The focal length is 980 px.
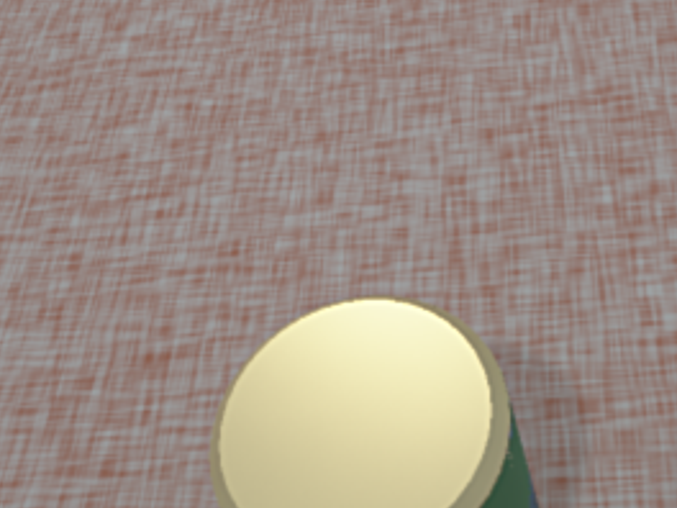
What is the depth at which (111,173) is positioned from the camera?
18.35 inches

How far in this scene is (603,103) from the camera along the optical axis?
41.5 cm

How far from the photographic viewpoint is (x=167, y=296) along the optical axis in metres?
0.417

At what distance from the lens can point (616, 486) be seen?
0.319 m

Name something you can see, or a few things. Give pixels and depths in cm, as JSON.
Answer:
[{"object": "can", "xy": [385, 481], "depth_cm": 22.5}]
